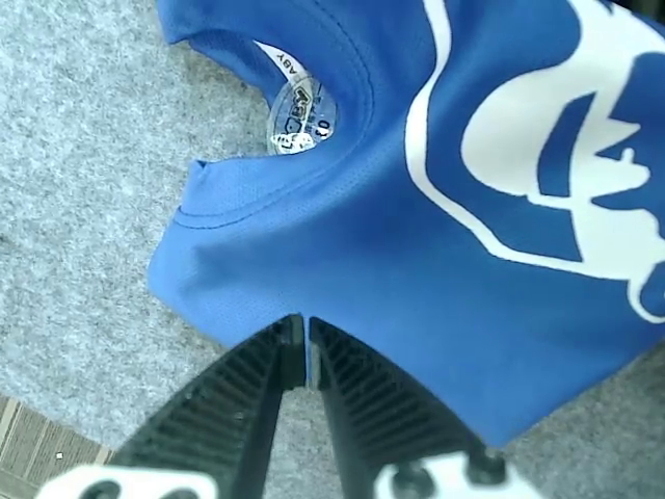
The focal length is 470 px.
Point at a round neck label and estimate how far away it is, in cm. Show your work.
Position in the image: (303, 113)
Edge pixels: (270, 114), (336, 114)
Span in the image = 336 - 270 = 66 px
Physical span: about 2.4 cm
Distance from the camera = focal length * physical span / span in the image = 470 * 2.4 / 66 = 17.1 cm
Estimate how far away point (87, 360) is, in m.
0.225
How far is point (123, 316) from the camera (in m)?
0.218
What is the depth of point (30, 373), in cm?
23.0
